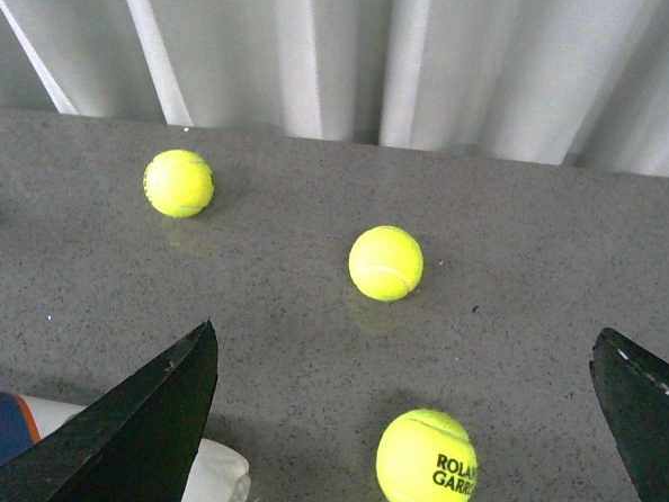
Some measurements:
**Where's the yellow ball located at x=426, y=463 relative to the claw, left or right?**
right

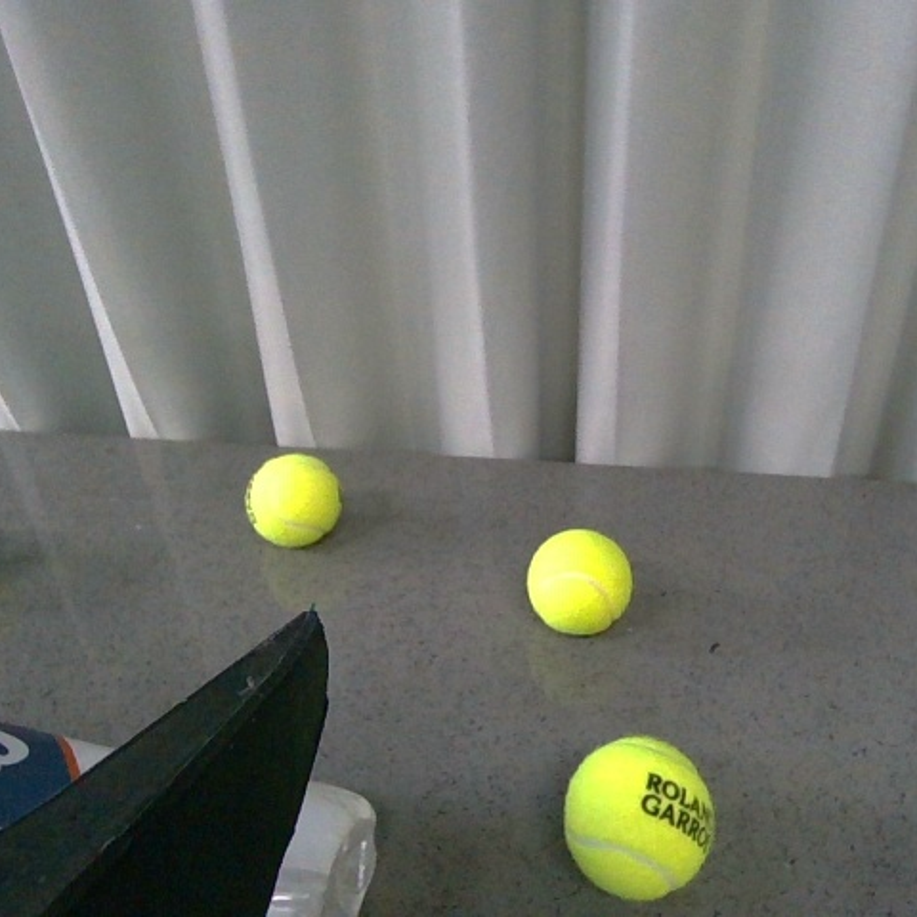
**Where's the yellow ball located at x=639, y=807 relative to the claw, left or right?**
right

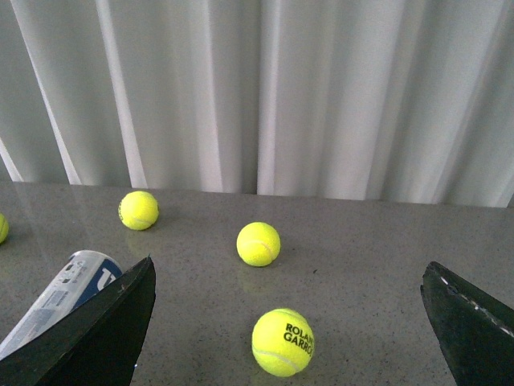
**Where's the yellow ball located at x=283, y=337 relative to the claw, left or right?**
right

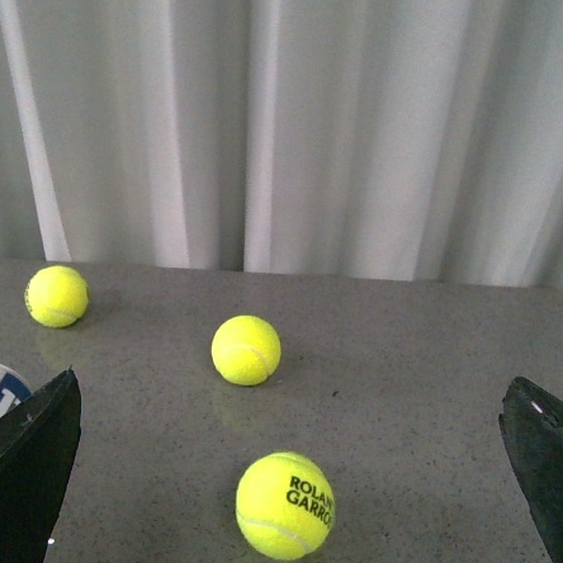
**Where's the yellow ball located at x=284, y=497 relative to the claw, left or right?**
right

